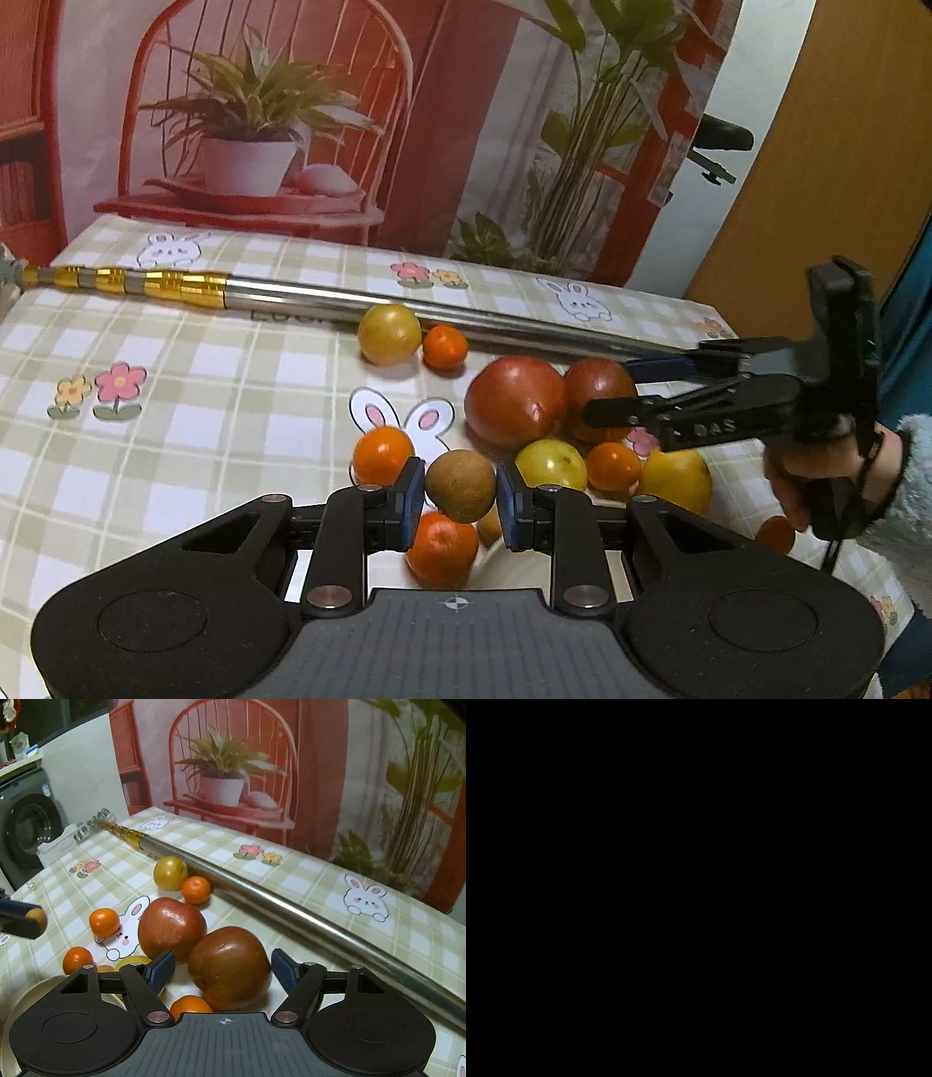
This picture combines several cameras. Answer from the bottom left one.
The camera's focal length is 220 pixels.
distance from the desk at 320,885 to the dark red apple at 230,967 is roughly 206 millimetres
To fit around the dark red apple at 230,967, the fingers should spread 58 millimetres.
